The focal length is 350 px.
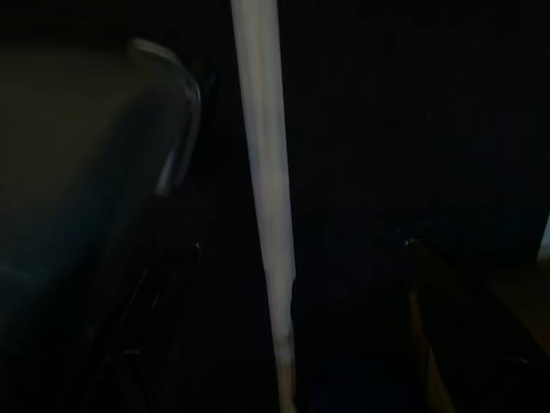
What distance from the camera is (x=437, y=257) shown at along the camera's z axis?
95 mm

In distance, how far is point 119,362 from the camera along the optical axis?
6.7cm

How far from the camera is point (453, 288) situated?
8.0 cm

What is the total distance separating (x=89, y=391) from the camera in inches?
2.45
